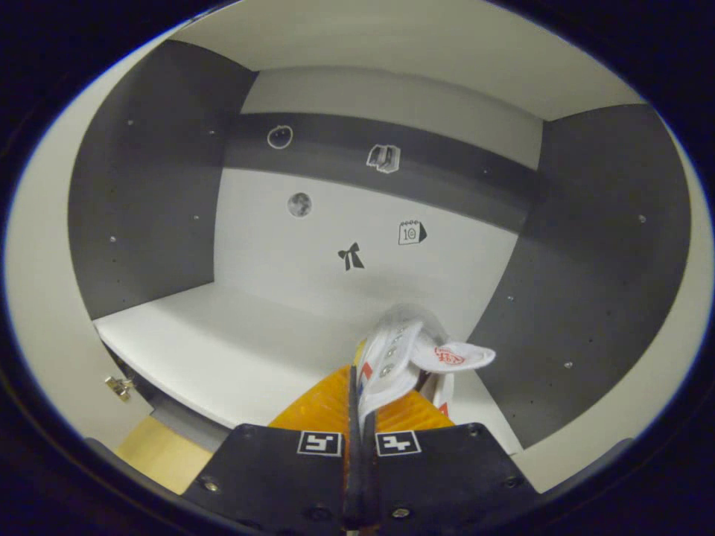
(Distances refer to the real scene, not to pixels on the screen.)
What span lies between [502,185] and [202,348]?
0.46 meters

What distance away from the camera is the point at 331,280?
14.72 inches

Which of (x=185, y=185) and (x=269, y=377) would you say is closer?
(x=269, y=377)

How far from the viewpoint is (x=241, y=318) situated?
31.4cm

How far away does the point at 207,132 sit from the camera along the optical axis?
0.25 meters

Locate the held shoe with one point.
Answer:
(400, 353)

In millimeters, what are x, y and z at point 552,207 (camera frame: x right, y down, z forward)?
(244, -89, 215)

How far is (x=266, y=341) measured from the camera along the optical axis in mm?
274

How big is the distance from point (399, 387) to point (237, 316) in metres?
0.29

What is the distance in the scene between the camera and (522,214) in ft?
0.93

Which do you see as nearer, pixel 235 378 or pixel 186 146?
pixel 235 378

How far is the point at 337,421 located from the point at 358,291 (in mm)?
294

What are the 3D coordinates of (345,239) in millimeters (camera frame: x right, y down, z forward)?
(-18, -48, 347)

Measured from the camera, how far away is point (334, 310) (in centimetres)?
39.2

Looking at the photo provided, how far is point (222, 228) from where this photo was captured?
1.227ft

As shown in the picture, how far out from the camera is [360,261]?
0.35 metres

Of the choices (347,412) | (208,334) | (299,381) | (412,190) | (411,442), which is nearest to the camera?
(411,442)

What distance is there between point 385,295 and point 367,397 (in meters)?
0.27
